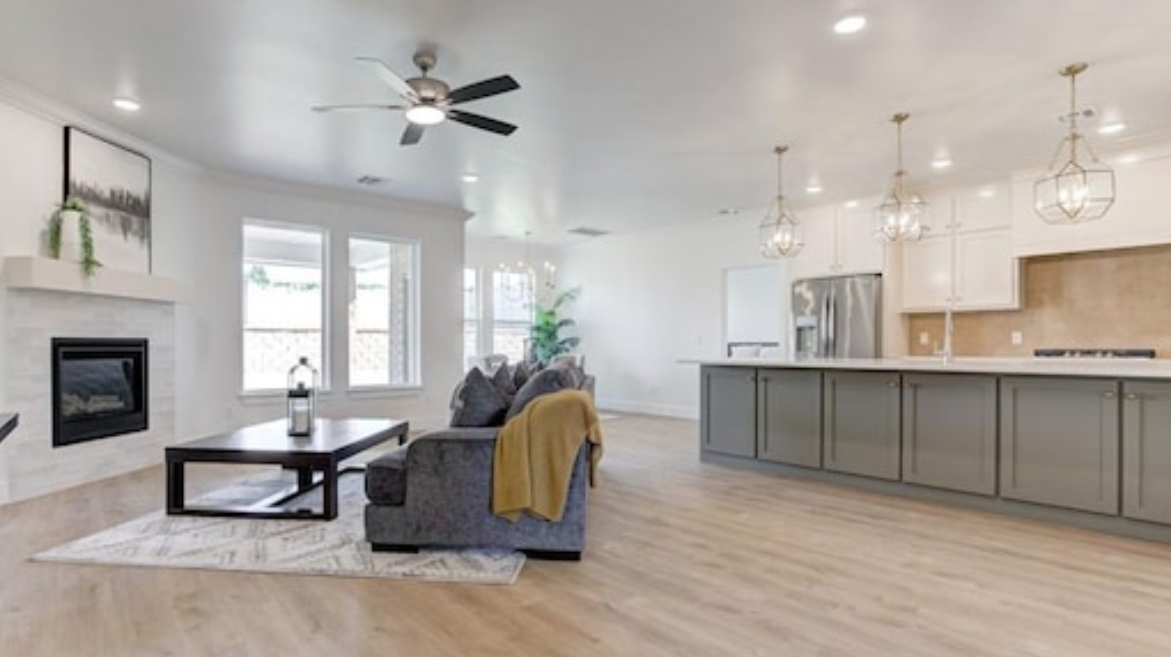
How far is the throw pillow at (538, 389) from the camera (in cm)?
337.7
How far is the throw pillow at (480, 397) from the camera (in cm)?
350.2
